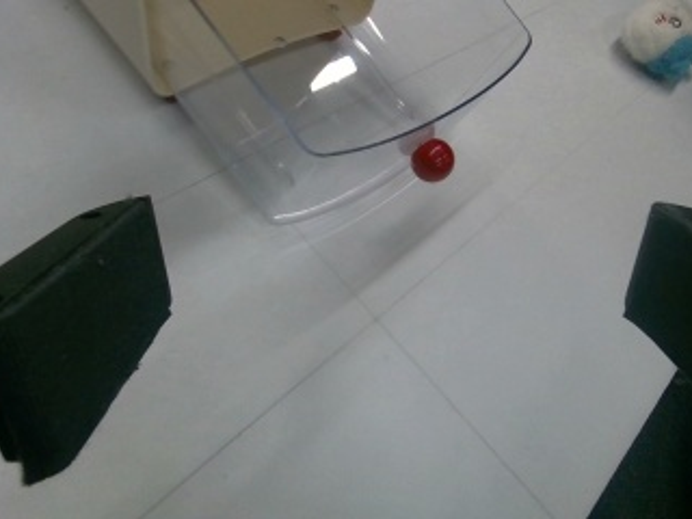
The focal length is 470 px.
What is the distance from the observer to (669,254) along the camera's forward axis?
0.076 m

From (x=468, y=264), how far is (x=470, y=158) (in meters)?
0.063

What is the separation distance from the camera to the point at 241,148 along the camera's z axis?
0.213 m

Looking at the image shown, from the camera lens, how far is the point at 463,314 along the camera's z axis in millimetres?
198

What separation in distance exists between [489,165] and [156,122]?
16.2 cm

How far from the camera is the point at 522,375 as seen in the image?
191mm

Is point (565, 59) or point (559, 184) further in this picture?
point (565, 59)

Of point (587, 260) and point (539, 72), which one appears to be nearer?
point (587, 260)

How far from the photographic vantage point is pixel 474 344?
0.632ft

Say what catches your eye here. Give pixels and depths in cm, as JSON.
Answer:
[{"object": "knob", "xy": [431, 163], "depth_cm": 17.9}]

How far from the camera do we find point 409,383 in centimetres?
17.9

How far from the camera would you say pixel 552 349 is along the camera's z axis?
200 millimetres

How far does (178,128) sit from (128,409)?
4.74 inches

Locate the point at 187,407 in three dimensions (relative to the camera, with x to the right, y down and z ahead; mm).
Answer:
(-53, 49, 158)

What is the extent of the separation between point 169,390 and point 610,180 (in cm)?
24.7

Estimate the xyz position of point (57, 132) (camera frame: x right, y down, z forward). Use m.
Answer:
(-0.118, -0.052, 0.195)

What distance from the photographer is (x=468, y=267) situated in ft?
0.687

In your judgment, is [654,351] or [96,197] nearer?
[96,197]
